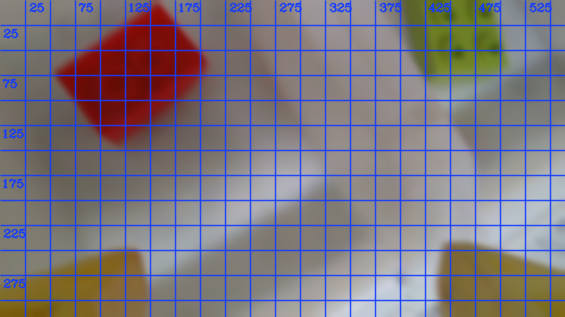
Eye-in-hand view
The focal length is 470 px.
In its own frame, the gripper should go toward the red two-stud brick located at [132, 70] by 5.9 centimeters left and 0.4 centimeters up.
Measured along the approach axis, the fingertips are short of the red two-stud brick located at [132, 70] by 9.5 centimeters.
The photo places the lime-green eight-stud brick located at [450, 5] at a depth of 19.4 centimeters.
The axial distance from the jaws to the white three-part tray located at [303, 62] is 6.8 centimeters.
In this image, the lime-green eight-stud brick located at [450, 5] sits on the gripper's right.
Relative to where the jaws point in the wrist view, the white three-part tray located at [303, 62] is 1.8 centimeters up.
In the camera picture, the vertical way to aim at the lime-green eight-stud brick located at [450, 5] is up.
